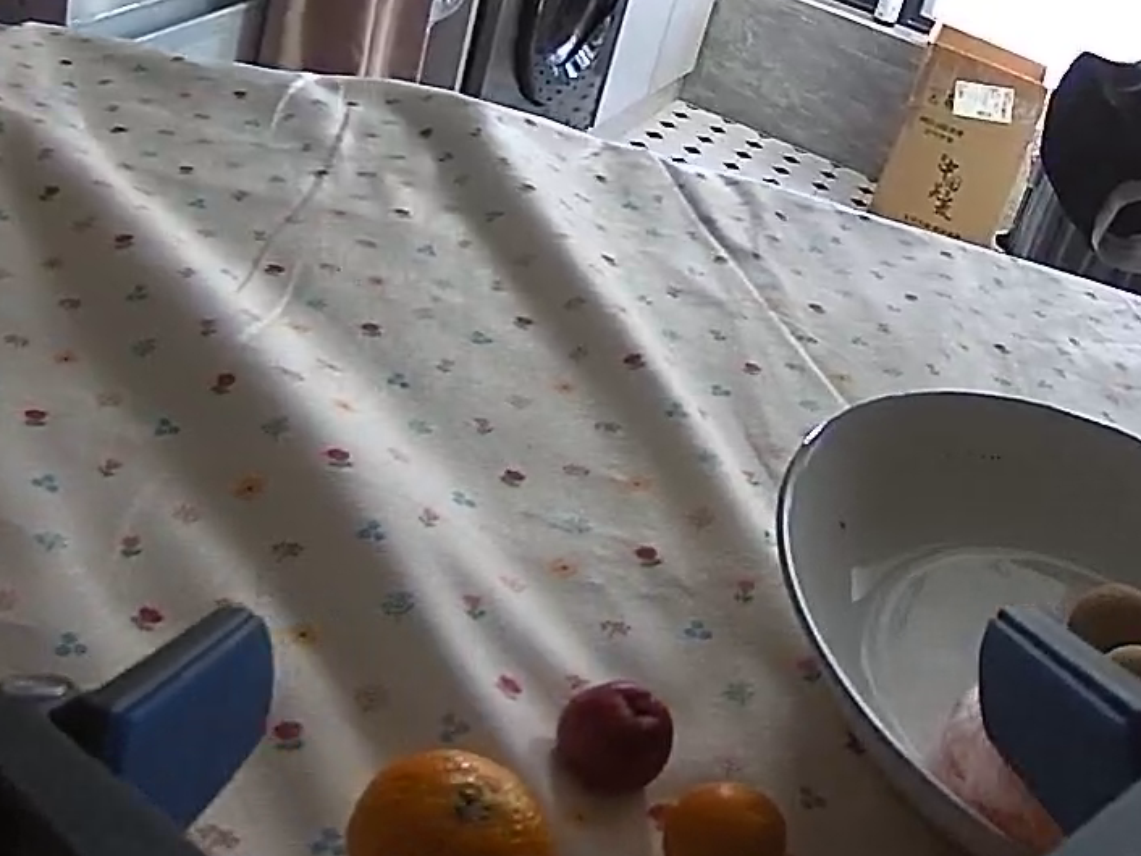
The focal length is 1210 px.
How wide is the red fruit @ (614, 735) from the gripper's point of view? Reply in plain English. Probably around 2.5 cm.
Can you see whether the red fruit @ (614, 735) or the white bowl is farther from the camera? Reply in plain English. I think the white bowl.
